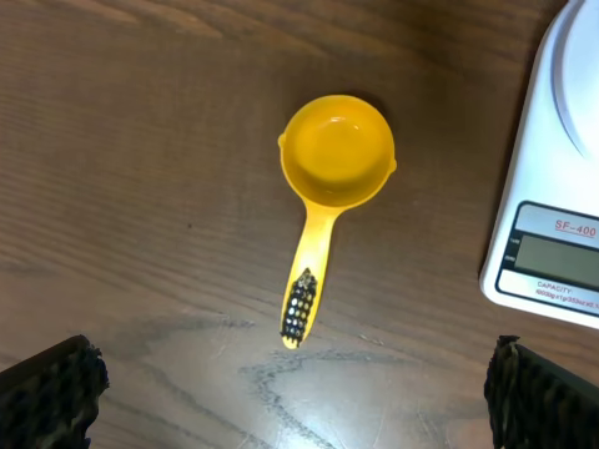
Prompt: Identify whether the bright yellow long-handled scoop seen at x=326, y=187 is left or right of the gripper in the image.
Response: Right

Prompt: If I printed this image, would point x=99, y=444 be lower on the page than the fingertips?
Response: Yes

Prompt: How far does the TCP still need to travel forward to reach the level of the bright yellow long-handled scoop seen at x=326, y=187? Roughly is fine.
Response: Approx. 17 cm

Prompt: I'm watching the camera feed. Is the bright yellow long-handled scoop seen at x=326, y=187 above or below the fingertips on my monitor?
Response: Above

